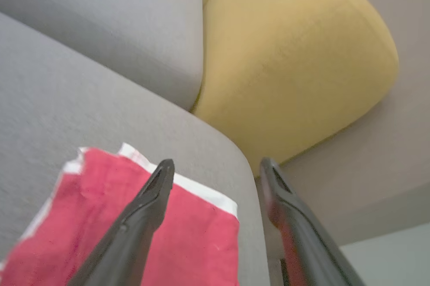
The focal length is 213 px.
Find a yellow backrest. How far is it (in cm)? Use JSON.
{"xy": [291, 71], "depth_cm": 41.5}
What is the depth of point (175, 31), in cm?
53.2
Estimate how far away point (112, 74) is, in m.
0.309
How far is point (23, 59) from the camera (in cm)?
22.6
